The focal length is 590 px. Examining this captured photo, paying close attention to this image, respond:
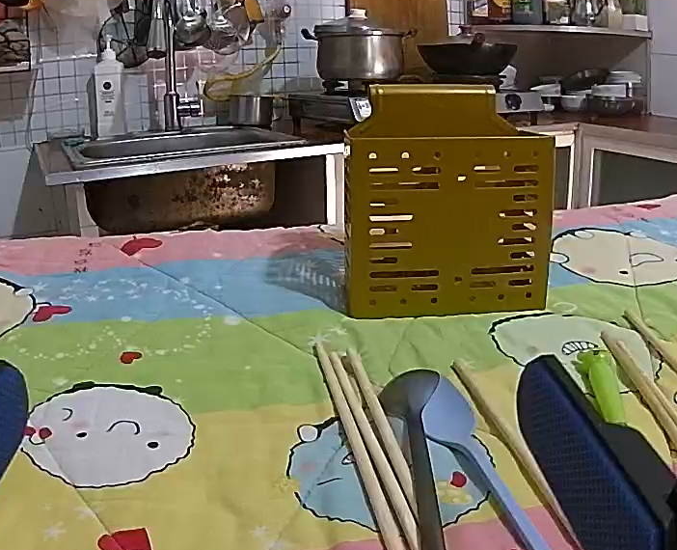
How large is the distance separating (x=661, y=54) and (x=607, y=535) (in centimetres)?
238.2

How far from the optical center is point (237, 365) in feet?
1.19

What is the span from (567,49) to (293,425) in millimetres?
2376

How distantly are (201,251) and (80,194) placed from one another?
2.789ft

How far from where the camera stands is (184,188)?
4.064ft

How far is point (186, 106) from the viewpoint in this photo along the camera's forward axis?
5.344 ft

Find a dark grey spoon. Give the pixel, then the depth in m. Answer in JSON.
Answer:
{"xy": [419, 473], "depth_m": 0.260}

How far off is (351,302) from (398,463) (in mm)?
179

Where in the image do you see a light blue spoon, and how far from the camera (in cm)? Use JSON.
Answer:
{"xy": [506, 502], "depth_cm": 23.9}

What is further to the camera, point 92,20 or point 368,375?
point 92,20

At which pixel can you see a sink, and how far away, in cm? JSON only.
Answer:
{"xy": [174, 164], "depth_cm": 112.9}

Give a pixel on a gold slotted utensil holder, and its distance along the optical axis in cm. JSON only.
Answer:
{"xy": [446, 217], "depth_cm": 41.6}

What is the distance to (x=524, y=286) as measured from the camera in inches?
17.15

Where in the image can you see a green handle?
[598,386]

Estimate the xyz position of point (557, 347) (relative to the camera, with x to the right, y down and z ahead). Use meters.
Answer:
(0.144, 0.050, 0.371)

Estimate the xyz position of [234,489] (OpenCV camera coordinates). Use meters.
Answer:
(-0.044, 0.098, 0.255)

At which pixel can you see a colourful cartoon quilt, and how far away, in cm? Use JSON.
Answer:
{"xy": [125, 357], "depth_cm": 36.3}

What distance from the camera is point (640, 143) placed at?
1555mm

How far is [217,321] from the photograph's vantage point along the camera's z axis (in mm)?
415

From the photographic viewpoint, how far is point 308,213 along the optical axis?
4.638 ft

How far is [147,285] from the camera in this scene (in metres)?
0.47

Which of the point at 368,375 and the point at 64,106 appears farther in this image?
the point at 64,106

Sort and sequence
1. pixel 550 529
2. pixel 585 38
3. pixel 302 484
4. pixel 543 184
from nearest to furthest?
pixel 550 529, pixel 302 484, pixel 543 184, pixel 585 38
